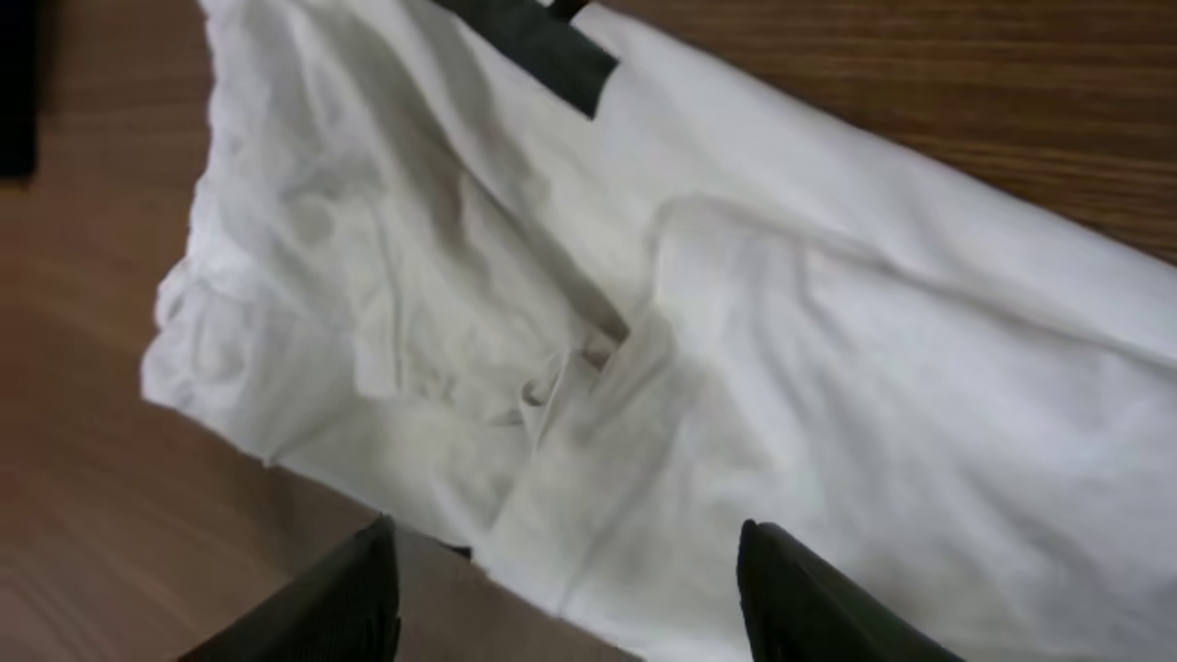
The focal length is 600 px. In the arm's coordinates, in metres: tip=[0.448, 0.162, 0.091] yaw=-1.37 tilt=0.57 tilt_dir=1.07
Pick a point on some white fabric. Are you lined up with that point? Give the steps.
White fabric: pixel (791, 368)
Spot straight below the gripper: (724, 422)
Gap right in the image ≈ 0.019 m
Gap up in the image ≈ 0.017 m
Image right, in the arm's axes = (cos(yaw), sin(yaw)) = (cos(-1.37), sin(-1.37)) = (0.199, -0.980)
Image up, in the arm's axes = (-sin(yaw), cos(yaw)) = (0.980, 0.199)
Move = gap right × image right + gap up × image up = 0.019 × (0.199, -0.980) + 0.017 × (0.980, 0.199) = (0.020, -0.015) m
Goal = tip + move = (0.448, 0.162) + (0.020, -0.015) = (0.468, 0.147) m
Length of the move = √(0.020² + (-0.015)²) = 0.025 m
Lined up (within 0.02 m)? 0.025 ≥ 0.02, so no
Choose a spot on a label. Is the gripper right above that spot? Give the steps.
Label: pixel (534, 46)
Spot straight below the gripper: (724, 422)
Gap right in the image ≈ -0.066 m
Gap up in the image ≈ 0.122 m
Image right, in the arm's axes = (cos(yaw), sin(yaw)) = (cos(-1.37), sin(-1.37)) = (0.199, -0.980)
Image up, in the arm's axes = (-sin(yaw), cos(yaw)) = (0.980, 0.199)
Move = gap right × image right + gap up × image up = -0.066 × (0.199, -0.980) + 0.122 × (0.980, 0.199) = (0.106, 0.089) m
Goal = tip + move = (0.448, 0.162) + (0.106, 0.089) = (0.554, 0.251) m
Length of the move = √(0.106² + 0.089²) = 0.138 m
Lined up (within 0.02 m)? 0.138 ≥ 0.02, so no
